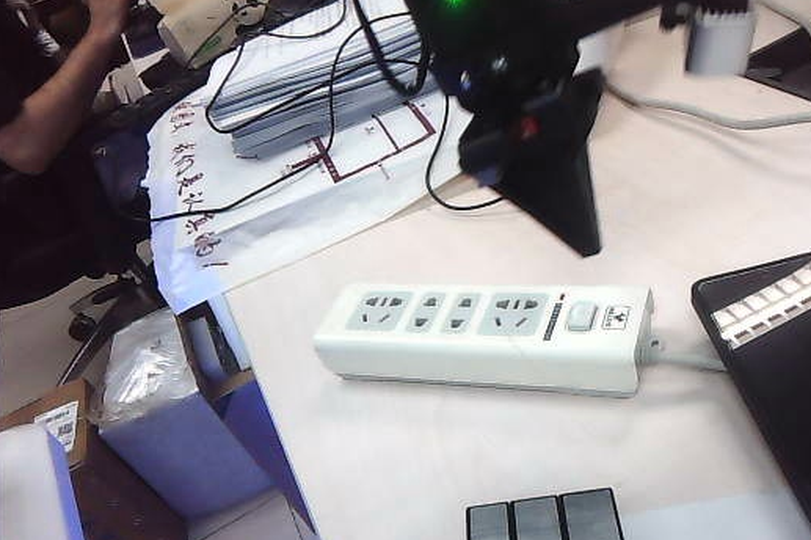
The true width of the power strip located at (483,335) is 5.9 centimetres.
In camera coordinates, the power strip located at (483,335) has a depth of 39.5 centimetres.
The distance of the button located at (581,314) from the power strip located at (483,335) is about 5.5 centimetres.
